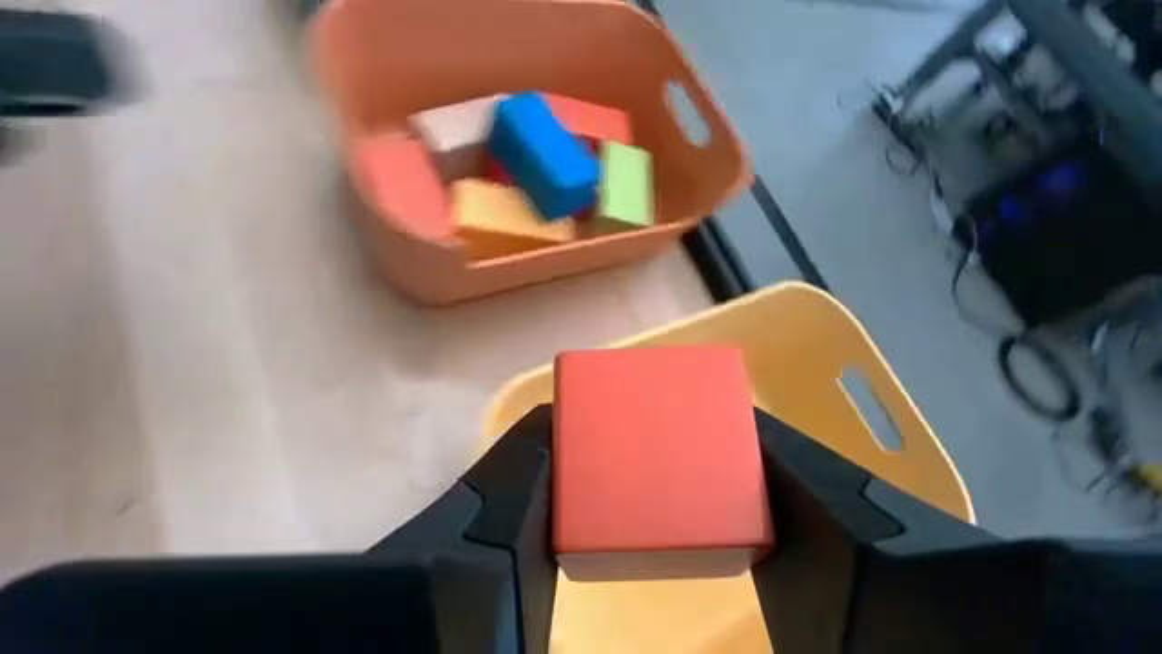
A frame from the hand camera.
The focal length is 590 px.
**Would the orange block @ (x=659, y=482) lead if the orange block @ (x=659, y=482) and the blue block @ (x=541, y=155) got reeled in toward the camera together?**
yes

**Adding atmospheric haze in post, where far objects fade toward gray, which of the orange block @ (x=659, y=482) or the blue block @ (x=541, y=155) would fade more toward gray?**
the blue block

